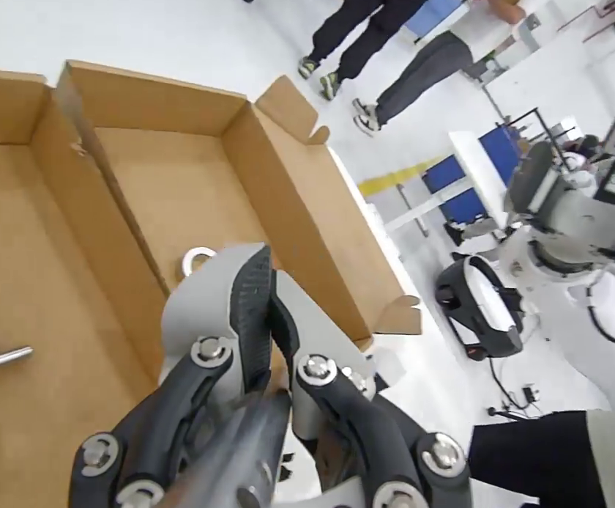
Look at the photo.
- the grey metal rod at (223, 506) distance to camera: 5.5 centimeters
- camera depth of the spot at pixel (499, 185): 246.4 centimeters
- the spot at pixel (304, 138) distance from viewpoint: 59.1 centimeters
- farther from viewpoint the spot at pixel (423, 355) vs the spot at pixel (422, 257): the spot at pixel (422, 257)
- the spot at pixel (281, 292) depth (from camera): 11.5 centimeters
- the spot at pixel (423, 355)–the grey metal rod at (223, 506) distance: 60.5 centimeters
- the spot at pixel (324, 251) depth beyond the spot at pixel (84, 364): 18.9 centimeters
